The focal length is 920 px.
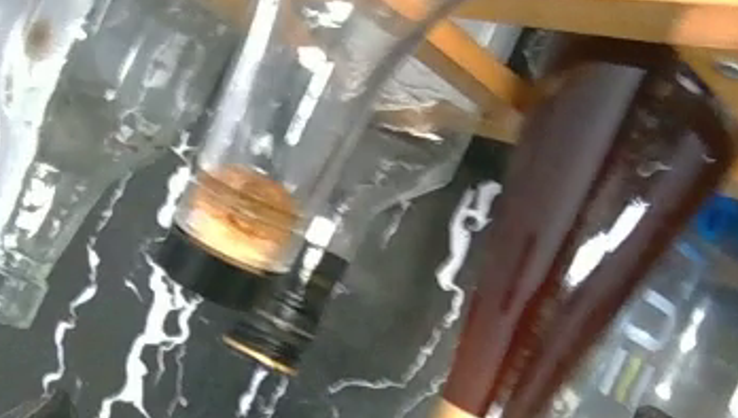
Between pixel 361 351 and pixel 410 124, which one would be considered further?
pixel 361 351

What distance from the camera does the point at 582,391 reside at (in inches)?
15.77

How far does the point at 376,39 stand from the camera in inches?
8.10

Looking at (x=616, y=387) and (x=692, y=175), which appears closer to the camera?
(x=692, y=175)

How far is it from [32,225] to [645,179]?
178 millimetres

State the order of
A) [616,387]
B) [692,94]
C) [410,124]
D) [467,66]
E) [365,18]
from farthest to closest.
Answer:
[616,387] > [410,124] > [467,66] > [692,94] > [365,18]

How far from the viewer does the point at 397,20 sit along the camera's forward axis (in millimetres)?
205

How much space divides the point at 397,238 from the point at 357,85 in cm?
20.7

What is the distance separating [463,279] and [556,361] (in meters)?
0.155

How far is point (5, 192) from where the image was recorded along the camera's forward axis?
10.70 inches

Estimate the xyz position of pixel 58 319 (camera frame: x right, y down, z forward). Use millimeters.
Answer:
(-141, 50, 412)

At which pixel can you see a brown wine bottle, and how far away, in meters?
[580,217], 0.253 meters

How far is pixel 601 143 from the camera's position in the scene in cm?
25.3

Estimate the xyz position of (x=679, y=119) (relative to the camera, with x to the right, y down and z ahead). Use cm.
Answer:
(8.3, -2.3, 24.8)

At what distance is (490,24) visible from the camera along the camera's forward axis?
275 mm

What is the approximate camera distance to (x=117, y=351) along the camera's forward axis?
0.409m

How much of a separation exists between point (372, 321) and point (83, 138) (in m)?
0.176

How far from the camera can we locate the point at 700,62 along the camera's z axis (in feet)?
0.622
